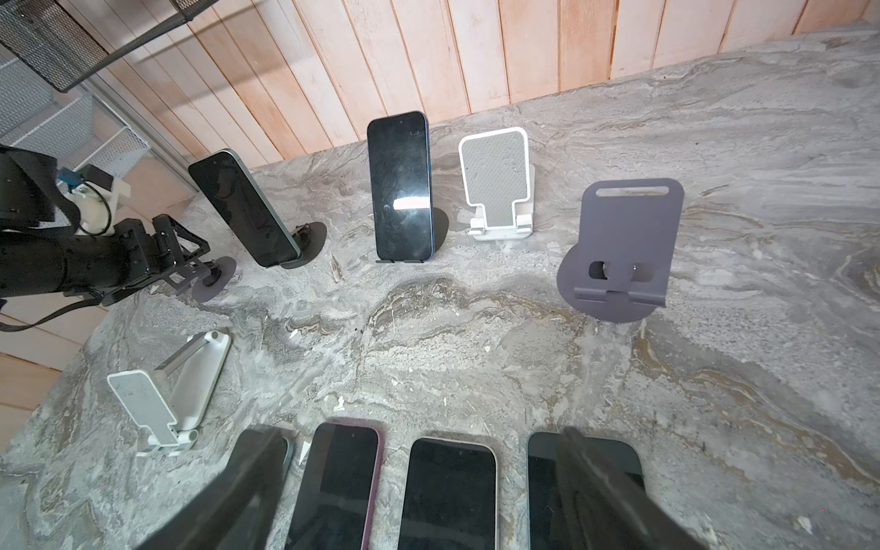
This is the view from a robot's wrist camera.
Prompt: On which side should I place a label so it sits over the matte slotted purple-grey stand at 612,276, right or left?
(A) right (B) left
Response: A

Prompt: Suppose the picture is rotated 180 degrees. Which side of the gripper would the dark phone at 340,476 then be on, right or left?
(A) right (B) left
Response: A

